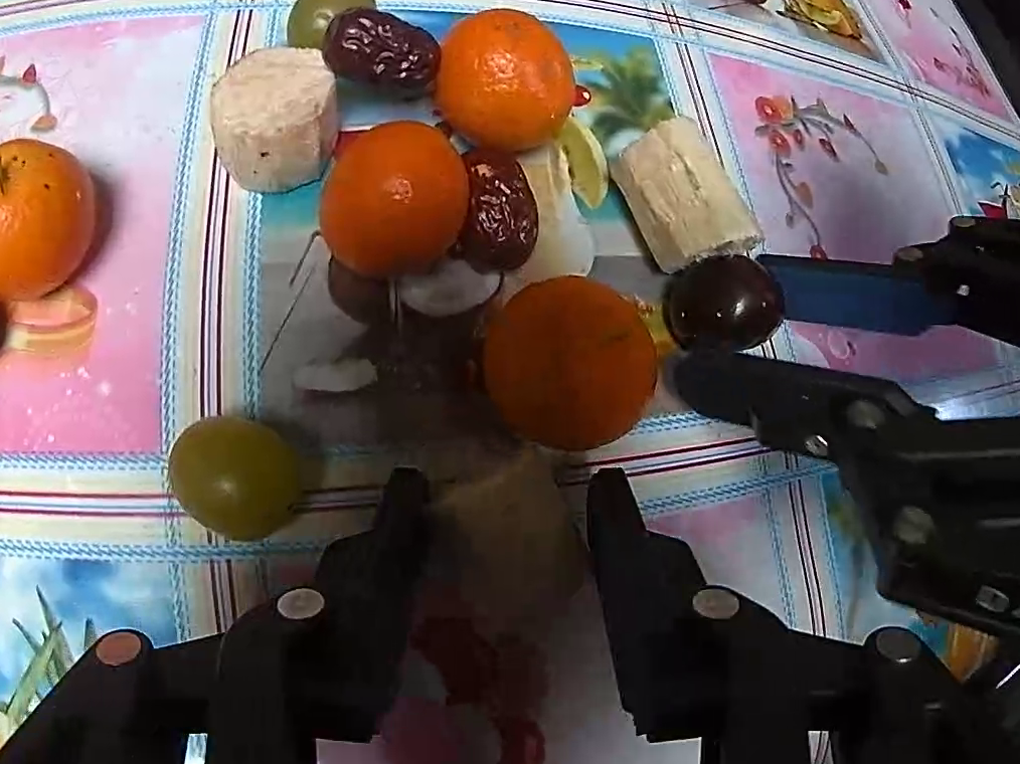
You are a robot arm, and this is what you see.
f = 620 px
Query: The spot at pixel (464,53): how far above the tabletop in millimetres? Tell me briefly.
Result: Its height is 27 mm.
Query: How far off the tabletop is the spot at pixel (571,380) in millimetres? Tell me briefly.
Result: Its height is 27 mm.
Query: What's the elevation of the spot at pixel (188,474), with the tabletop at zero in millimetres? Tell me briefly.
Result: It's 18 mm up.
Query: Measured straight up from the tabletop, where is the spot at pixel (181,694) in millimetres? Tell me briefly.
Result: Its height is 50 mm.
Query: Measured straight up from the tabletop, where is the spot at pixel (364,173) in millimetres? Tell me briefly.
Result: It's 27 mm up.
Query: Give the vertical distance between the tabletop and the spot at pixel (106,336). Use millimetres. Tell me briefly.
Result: Its height is 0 mm.
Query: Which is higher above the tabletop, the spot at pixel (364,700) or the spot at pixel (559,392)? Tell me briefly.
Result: The spot at pixel (364,700) is higher.
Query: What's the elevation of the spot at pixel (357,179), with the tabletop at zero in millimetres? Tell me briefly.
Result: It's 26 mm up.
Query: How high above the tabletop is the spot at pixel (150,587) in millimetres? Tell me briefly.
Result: Its height is 0 mm.
